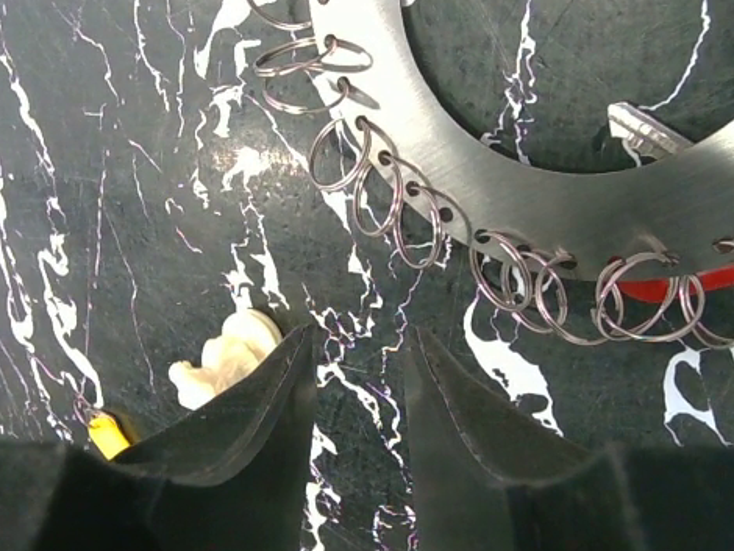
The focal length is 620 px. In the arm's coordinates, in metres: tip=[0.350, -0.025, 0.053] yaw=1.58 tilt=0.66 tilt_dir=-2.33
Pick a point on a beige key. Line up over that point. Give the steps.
Beige key: at (222, 359)
Going straight down, the gripper lands at: (427, 276)
Offset right in the image ≈ -0.064 m
Offset up in the image ≈ -0.036 m
Image right, in the arm's axes = (cos(yaw), sin(yaw)) = (cos(1.58), sin(1.58)) = (-0.009, 1.000)
Image up, in the arm's axes = (-sin(yaw), cos(yaw)) = (-1.000, -0.009)
Move = offset right · image right + offset up · image up = -0.064 · (-0.009, 1.000) + (-0.036) · (-1.000, -0.009) = (0.037, -0.064) m
Goal = tip + move = (0.350, -0.025) + (0.037, -0.064) = (0.387, -0.089) m
Distance to move = √(0.037² + (-0.064)²) = 0.074 m
Lined up already (within 0.02 m)? 0.074 ≥ 0.02, so no
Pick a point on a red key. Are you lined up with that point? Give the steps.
Red key: at (714, 280)
Going straight down, the gripper lands at: (427, 276)
Offset right in the image ≈ 0.072 m
Offset up in the image ≈ 0.018 m
Image right, in the arm's axes = (cos(yaw), sin(yaw)) = (cos(1.58), sin(1.58)) = (-0.009, 1.000)
Image up, in the arm's axes = (-sin(yaw), cos(yaw)) = (-1.000, -0.009)
Move = offset right · image right + offset up · image up = 0.072 · (-0.009, 1.000) + 0.018 · (-1.000, -0.009) = (-0.019, 0.072) m
Goal = tip + move = (0.350, -0.025) + (-0.019, 0.072) = (0.331, 0.047) m
Distance to move = √((-0.019)² + 0.072²) = 0.074 m
Lined up (within 0.02 m)? 0.074 ≥ 0.02, so no
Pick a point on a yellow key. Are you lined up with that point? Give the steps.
Yellow key: at (106, 431)
Going straight down, the gripper lands at: (427, 276)
Offset right in the image ≈ -0.170 m
Offset up in the image ≈ -0.127 m
Image right, in the arm's axes = (cos(yaw), sin(yaw)) = (cos(1.58), sin(1.58)) = (-0.009, 1.000)
Image up, in the arm's axes = (-sin(yaw), cos(yaw)) = (-1.000, -0.009)
Move = offset right · image right + offset up · image up = -0.170 · (-0.009, 1.000) + (-0.127) · (-1.000, -0.009) = (0.129, -0.169) m
Goal = tip + move = (0.350, -0.025) + (0.129, -0.169) = (0.479, -0.194) m
Distance to move = √(0.129² + (-0.169)²) = 0.213 m
Lined up (within 0.02 m)? 0.213 ≥ 0.02, so no
